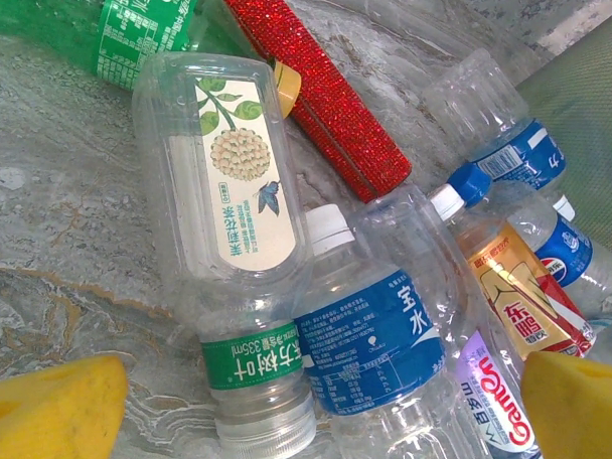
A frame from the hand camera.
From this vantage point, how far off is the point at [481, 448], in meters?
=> 0.175 m.
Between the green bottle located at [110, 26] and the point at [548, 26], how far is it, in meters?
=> 0.617 m.
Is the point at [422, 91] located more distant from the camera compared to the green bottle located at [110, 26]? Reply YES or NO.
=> YES.
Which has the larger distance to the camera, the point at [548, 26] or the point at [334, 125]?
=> The point at [548, 26].
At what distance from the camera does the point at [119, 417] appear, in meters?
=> 0.094 m.
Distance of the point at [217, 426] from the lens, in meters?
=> 0.154 m.
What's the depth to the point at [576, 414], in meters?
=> 0.072 m.
